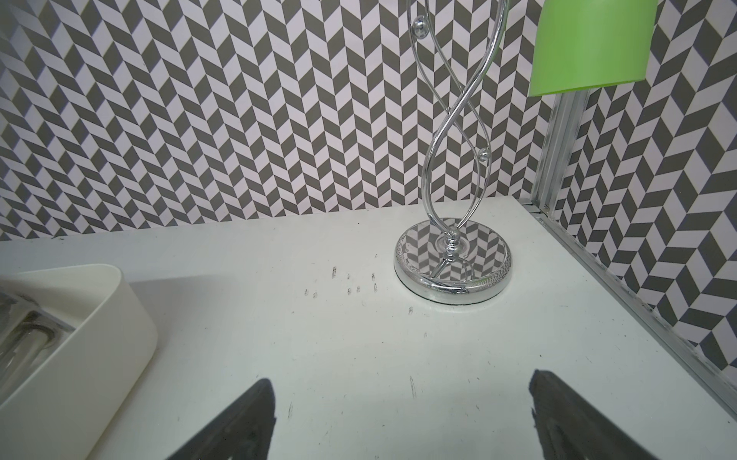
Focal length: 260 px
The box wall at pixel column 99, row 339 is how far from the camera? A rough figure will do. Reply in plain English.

From the viewpoint of this photo, the box wall at pixel column 99, row 339 is 185 millimetres away.

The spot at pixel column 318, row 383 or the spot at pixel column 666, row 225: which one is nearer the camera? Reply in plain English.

Checking the spot at pixel column 318, row 383 against the spot at pixel column 666, row 225, the one with less depth is the spot at pixel column 318, row 383.

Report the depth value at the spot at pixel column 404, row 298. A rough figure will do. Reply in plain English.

The distance from the camera to the spot at pixel column 404, row 298 comes out to 294 millimetres.

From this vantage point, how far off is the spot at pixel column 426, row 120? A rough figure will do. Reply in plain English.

The distance from the camera to the spot at pixel column 426, row 120 comes out to 416 millimetres.

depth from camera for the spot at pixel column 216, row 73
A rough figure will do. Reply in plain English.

The spot at pixel column 216, row 73 lies at roughly 367 millimetres from the camera.

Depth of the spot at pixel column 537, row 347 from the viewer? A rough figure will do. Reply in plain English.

From where the picture was taken, the spot at pixel column 537, row 347 is about 240 millimetres away.

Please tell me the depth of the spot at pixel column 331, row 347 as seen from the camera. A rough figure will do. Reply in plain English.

The spot at pixel column 331, row 347 has a depth from the camera of 249 millimetres.

